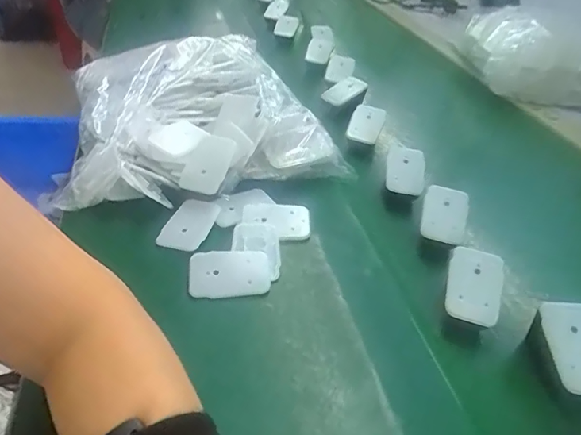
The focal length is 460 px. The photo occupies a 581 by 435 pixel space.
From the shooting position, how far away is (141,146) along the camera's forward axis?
18.60 inches

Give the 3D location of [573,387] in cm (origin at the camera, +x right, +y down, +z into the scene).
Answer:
(20.0, 12.0, 32.3)

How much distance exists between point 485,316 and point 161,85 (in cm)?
41.5

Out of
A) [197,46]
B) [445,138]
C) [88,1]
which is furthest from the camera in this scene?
[88,1]

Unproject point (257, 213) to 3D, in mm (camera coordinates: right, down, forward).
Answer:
(-33, -4, 454)

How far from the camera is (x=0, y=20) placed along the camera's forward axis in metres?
1.96

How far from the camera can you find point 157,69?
54.5cm

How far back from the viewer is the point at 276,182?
0.49 metres

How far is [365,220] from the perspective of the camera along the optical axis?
0.49m

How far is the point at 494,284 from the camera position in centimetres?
37.4

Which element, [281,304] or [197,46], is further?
[197,46]

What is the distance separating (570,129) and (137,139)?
58.3cm

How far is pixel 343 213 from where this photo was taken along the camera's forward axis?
0.49m

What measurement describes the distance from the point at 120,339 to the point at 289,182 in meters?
0.28

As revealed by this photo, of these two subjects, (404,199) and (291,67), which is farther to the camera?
(291,67)

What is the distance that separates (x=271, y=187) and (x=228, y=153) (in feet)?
0.19

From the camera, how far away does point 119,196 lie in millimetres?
454

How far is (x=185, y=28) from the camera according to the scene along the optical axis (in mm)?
1129

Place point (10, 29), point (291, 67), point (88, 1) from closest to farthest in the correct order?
point (291, 67) → point (88, 1) → point (10, 29)

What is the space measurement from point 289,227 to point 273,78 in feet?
0.66

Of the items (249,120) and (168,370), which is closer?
(168,370)

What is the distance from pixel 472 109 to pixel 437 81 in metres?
0.07

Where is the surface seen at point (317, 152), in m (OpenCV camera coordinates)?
(0.030, -0.073, 0.511)
